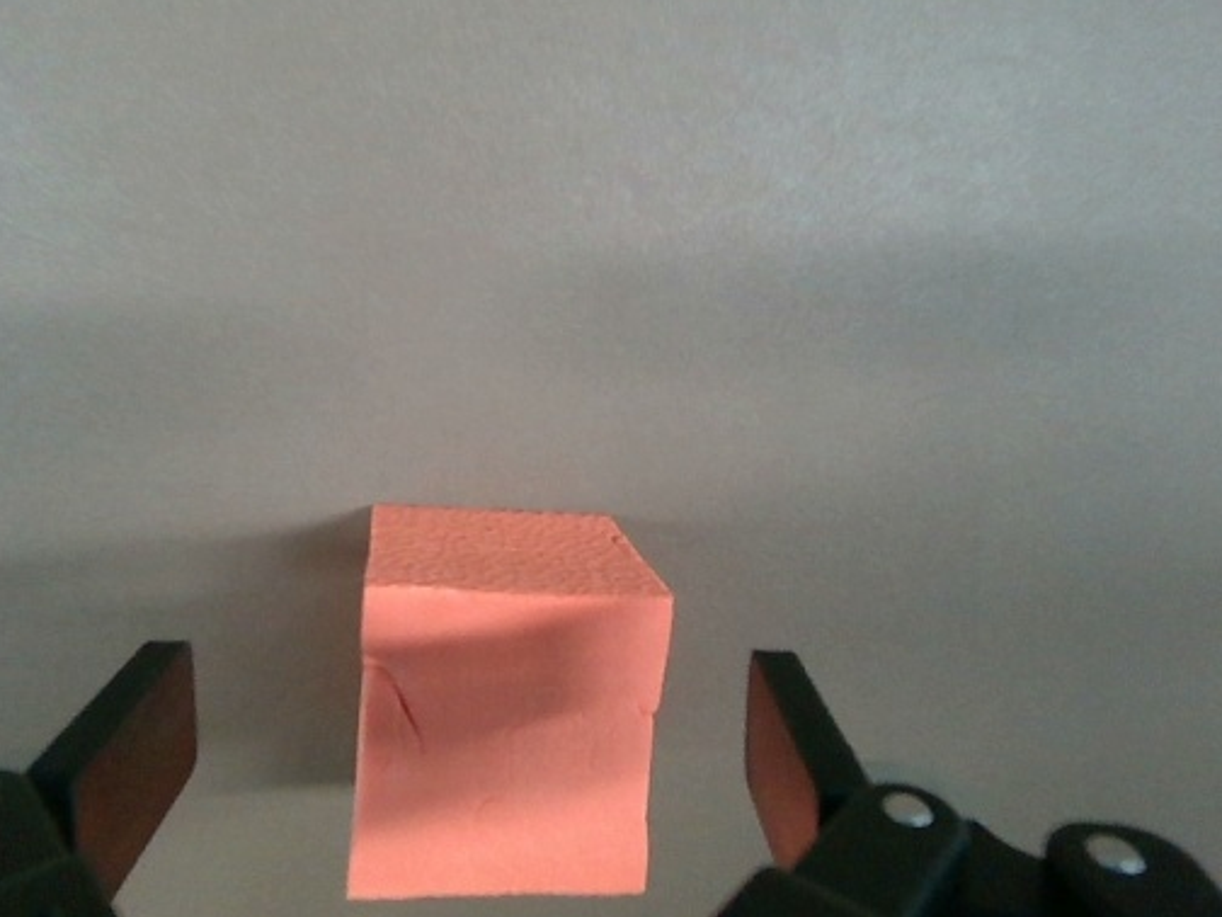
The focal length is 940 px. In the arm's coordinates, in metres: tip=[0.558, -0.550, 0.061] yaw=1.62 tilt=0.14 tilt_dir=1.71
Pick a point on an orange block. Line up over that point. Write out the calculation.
Orange block: at (512, 704)
Where the gripper would land: (470, 689)
Error right in the picture ≈ 0.008 m
Error up in the picture ≈ -0.003 m
Picture right, in the arm's axes = (cos(yaw), sin(yaw)) = (cos(1.62), sin(1.62)) = (-0.049, 0.999)
Picture up, in the arm's axes = (-sin(yaw), cos(yaw)) = (-0.999, -0.049)
Move = error right × picture right + error up × picture up = 0.008 × (-0.049, 0.999) + (-0.003) × (-0.999, -0.049) = (0.003, 0.008) m
Goal = tip + move = (0.558, -0.550) + (0.003, 0.008) = (0.561, -0.542) m
Distance to move = √(0.003² + 0.008²) = 0.009 m
Lined up already (within 0.02 m)? 0.009 < 0.02, so yes
